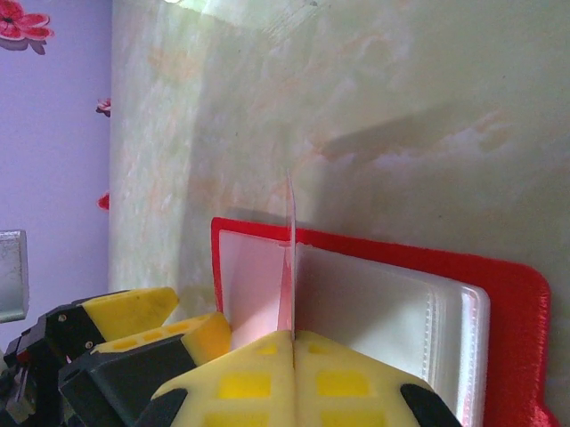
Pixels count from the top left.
what depth is the spot at (499, 157) at
Report lengths in inches. No need to be exact.
Answer: 3
what depth is the spot at (146, 120) at
Report lengths in inches. No need to be exact.
Answer: 14
what depth is the spot at (126, 406) at
Report lengths in inches. No need to be exact.
Answer: 5
what depth is the spot at (16, 292) at
Report lengths in inches. No need to be exact.
Answer: 6
what depth is the spot at (534, 44) at
Report lengths in inches. No need to be exact.
Answer: 3
what depth is the spot at (96, 103) at
Report lengths in inches. No need to be exact.
Answer: 25
Length of the straight line joining the spot at (534, 44) and the spot at (146, 120) in inches? No need to be exact.
Answer: 14
